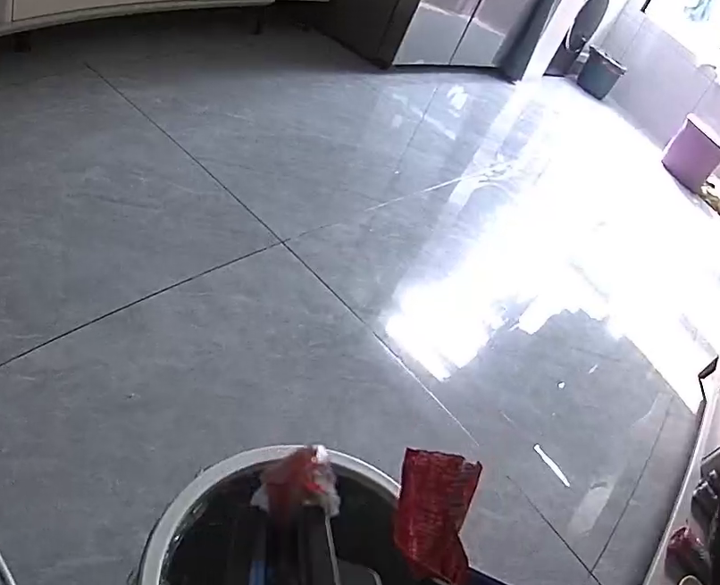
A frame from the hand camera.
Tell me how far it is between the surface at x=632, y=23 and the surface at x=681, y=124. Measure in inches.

29.9 in

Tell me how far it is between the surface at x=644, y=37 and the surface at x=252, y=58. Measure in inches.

119.2 in

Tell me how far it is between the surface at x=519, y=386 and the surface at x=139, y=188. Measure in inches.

31.7 in

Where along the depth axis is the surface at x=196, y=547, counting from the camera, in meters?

0.404 m

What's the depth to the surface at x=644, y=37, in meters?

3.159 m

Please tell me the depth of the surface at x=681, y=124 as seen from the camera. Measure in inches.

126.2 in

